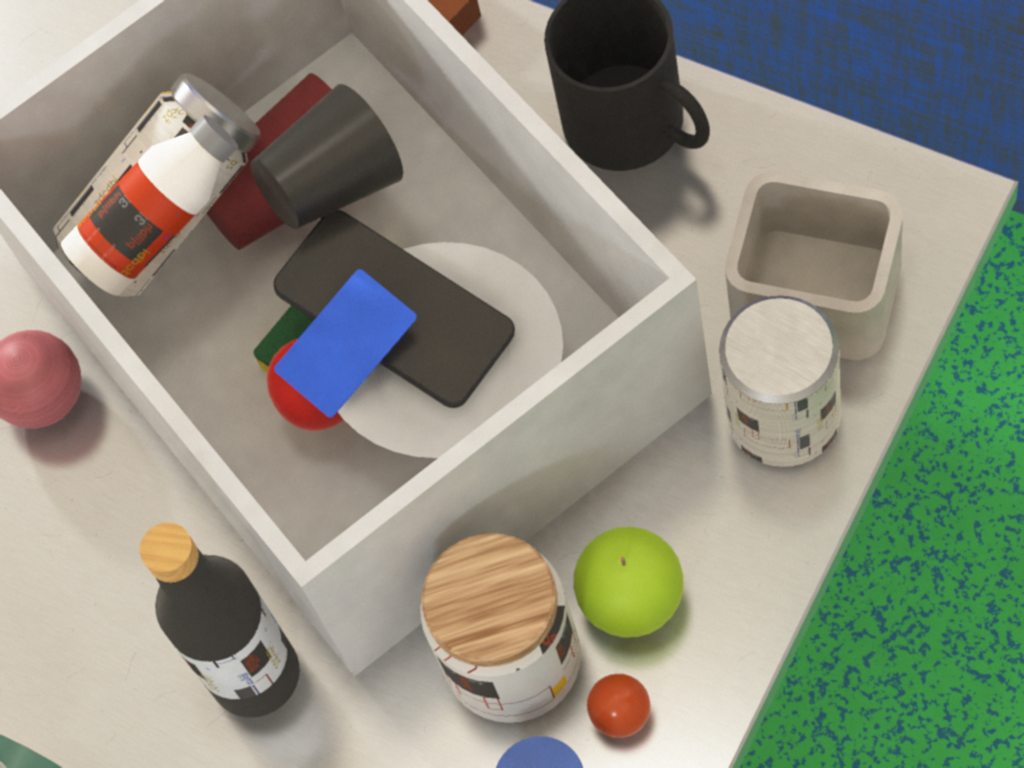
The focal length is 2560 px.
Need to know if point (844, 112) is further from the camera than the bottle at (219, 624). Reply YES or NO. YES
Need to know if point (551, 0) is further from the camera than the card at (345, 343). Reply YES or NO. YES
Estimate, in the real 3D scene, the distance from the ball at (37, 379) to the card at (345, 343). 0.22 m
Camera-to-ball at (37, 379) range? 1.69 m
